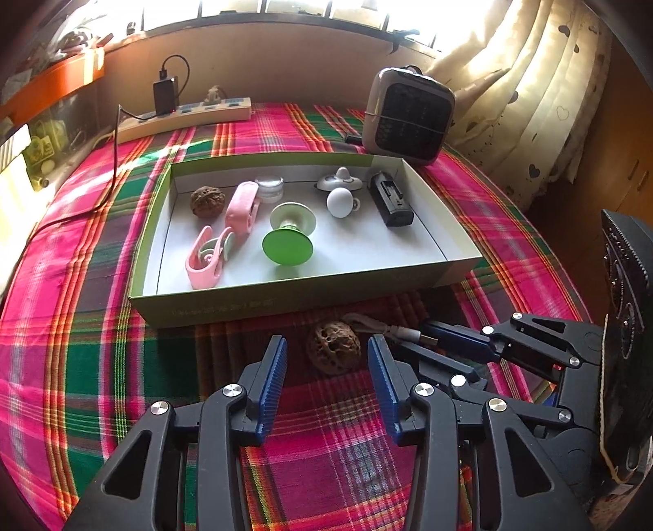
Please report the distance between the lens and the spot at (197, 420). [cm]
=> 6.4 cm from the camera.
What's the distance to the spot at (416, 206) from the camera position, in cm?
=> It's roughly 24.1 cm from the lens.
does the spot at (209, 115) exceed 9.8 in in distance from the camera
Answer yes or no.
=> yes
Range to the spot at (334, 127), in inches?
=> Its depth is about 14.6 in.
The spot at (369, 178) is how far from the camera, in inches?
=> 10.0 in.
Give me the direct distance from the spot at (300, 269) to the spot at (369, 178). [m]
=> That's roughly 0.145 m.
